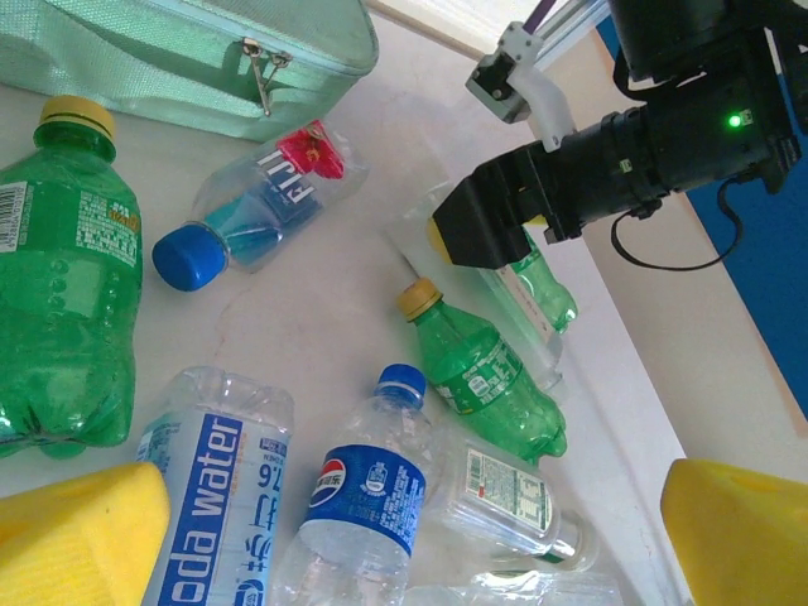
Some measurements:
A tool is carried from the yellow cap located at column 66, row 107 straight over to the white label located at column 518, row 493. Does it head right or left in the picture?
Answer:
right
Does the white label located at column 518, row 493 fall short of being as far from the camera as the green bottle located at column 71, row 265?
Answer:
no
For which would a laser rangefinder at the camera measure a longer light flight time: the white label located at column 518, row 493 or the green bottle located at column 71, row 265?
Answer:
the white label
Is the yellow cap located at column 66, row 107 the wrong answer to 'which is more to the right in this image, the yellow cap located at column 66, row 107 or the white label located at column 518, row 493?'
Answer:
yes
